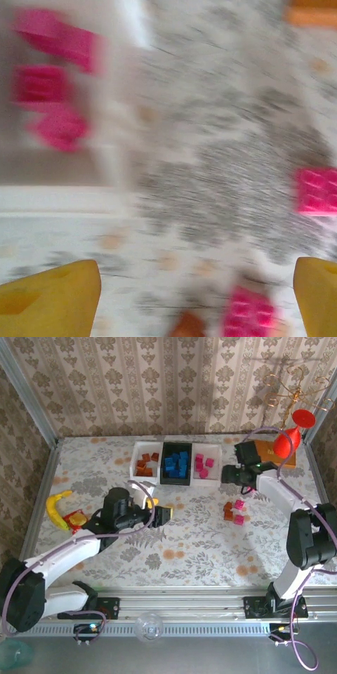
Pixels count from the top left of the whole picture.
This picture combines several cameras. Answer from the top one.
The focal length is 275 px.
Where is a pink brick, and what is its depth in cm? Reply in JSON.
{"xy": [323, 190], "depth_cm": 18.5}
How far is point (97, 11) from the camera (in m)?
0.25
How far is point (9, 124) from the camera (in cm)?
22.0
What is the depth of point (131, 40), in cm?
24.0
